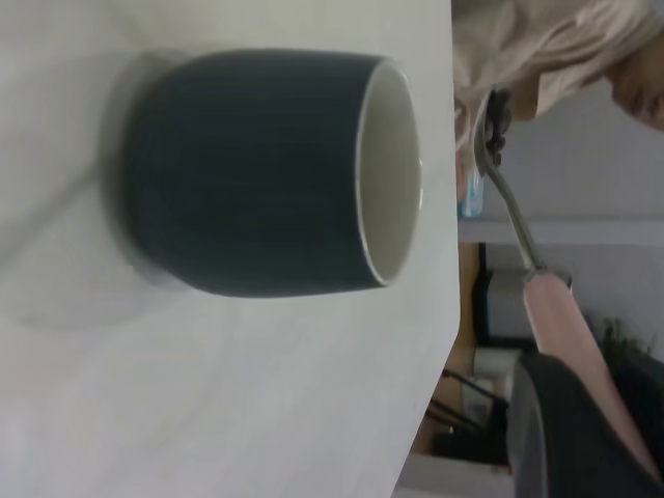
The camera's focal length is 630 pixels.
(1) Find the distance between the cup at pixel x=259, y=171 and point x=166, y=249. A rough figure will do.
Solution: 2 inches.
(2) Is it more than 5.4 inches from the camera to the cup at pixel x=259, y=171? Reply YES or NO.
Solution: YES.
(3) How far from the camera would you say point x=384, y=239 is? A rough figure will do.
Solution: 10 inches.
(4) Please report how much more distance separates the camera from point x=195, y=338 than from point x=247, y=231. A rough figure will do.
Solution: 3 inches.
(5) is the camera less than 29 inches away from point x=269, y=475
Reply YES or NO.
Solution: YES.
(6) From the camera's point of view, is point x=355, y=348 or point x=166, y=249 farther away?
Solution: Point x=355, y=348.
